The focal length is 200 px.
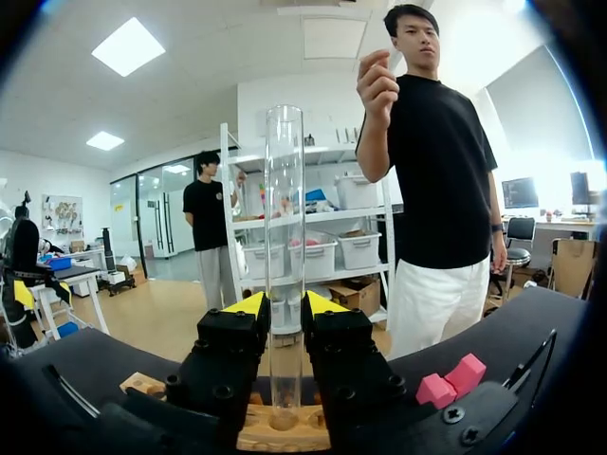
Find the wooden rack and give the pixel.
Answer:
(276,435)

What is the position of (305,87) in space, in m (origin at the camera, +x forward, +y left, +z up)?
(1.816, -0.161, 1.435)

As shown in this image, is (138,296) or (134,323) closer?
(134,323)

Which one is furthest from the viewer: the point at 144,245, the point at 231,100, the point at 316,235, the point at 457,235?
the point at 144,245

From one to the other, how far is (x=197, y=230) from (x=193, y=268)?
89.81 inches

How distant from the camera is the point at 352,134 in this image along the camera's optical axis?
1683mm

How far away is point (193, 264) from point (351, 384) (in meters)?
3.944

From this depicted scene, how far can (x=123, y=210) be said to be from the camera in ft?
11.268

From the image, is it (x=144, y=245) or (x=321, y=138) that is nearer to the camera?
(x=321, y=138)

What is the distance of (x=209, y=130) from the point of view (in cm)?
291.8

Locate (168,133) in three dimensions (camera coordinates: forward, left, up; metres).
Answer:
(2.730, 2.098, 1.500)

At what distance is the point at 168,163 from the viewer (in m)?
3.274

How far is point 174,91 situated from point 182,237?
2621mm

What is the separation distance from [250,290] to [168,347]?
1.013 metres

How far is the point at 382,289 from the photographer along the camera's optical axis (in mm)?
1458

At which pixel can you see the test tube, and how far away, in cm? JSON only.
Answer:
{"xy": [283, 246], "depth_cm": 10.8}

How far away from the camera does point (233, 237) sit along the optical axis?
4.529ft

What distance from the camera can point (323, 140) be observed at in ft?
5.964

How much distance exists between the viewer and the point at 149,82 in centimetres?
147.4
